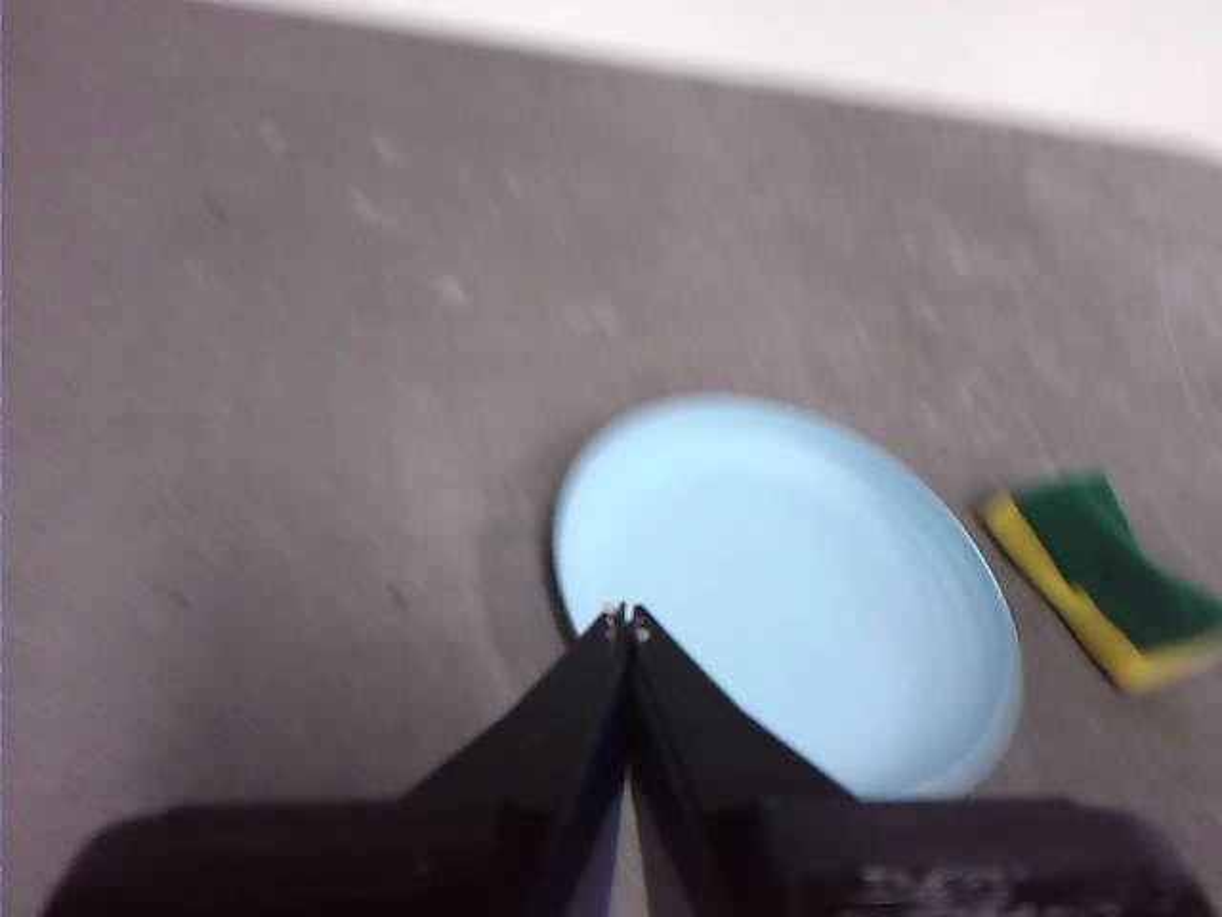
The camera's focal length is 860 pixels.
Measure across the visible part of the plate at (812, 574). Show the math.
Physical size ≈ 20.5 cm
Opposite edges: (581, 453), (1016, 708)
Size in the image = √((1016 − 581)² + (708 − 453)²) = 504 px
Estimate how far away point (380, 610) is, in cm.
32.8
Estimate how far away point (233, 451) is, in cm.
35.8
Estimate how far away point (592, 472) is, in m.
0.374
